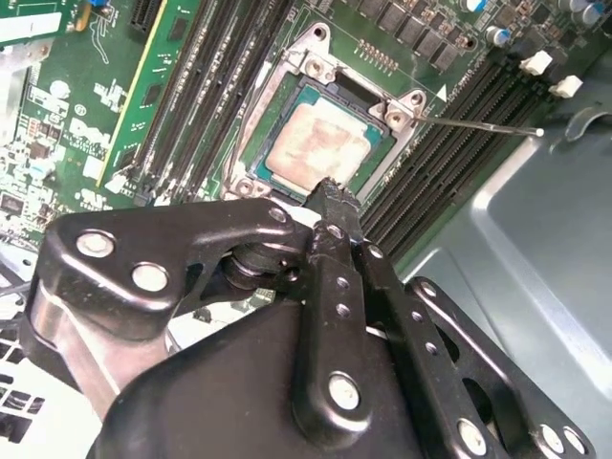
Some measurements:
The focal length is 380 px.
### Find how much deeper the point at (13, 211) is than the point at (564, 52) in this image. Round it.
4cm

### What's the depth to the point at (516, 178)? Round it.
20cm

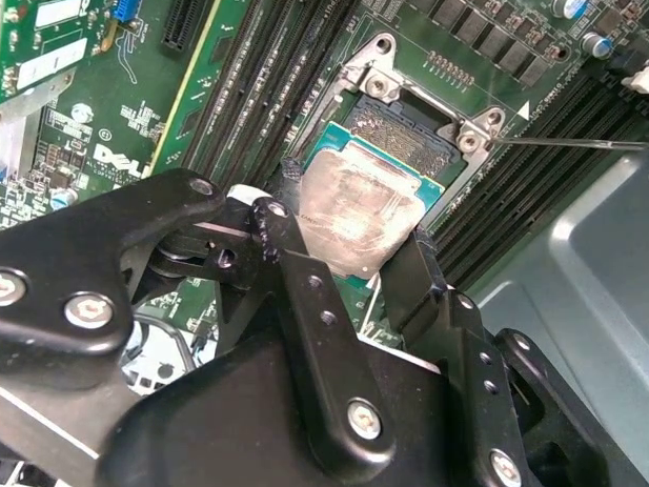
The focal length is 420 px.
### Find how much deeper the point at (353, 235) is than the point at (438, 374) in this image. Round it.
5cm

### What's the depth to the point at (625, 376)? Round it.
15cm

